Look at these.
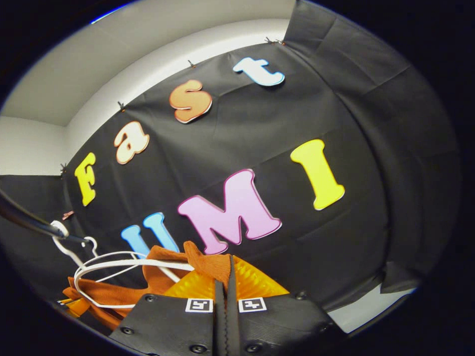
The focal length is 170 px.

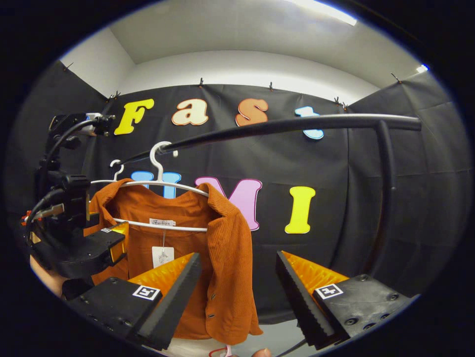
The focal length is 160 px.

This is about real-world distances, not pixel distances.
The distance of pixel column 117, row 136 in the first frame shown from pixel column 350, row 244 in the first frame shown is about 126.4 centimetres.
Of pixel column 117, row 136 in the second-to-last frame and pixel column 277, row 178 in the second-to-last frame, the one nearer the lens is pixel column 277, row 178 in the second-to-last frame.
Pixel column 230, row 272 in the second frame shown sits 26.4 centimetres from the camera.
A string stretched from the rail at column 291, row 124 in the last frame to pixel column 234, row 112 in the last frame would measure 81.2 centimetres.
